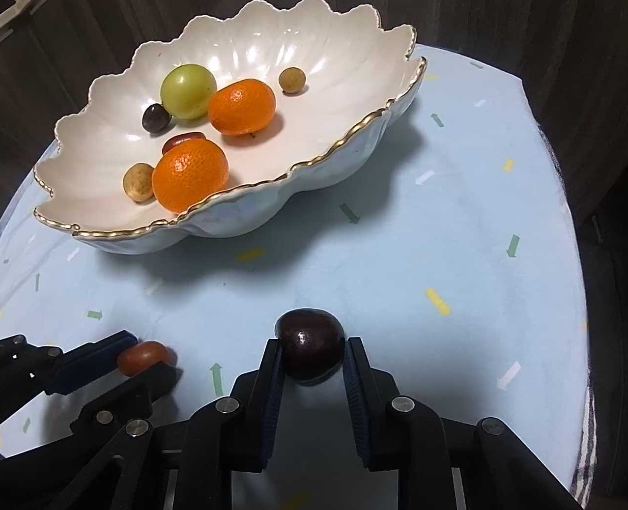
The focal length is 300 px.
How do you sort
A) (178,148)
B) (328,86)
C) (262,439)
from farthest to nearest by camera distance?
(328,86) → (178,148) → (262,439)

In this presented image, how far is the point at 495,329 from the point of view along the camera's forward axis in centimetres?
12.1

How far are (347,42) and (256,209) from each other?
19.2 centimetres

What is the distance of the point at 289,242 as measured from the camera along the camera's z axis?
0.16 metres

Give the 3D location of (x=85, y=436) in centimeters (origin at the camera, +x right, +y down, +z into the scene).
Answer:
(-8.4, 6.5, 7.2)

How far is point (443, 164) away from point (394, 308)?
0.336 ft

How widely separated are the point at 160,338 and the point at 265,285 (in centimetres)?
6.6

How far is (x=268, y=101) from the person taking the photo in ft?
0.59

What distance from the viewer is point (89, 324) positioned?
0.15 metres

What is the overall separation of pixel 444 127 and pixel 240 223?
0.17 m

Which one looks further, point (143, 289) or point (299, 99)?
point (299, 99)

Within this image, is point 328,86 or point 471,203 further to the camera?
point 328,86

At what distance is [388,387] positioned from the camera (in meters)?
0.09

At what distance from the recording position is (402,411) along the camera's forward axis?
7.3cm

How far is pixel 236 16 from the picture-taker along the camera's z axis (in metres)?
0.23

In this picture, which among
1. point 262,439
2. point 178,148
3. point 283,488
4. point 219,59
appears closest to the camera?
point 262,439

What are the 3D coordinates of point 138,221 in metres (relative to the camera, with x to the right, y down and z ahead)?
(-0.112, -0.023, 0.171)

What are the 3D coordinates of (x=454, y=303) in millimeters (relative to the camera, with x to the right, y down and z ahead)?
(67, 22, 132)

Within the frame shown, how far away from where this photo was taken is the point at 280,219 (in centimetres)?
17.1

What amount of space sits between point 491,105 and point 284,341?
0.791 feet

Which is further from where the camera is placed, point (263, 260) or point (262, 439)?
point (263, 260)

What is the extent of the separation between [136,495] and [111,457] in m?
0.02

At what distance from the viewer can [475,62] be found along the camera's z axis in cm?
23.4
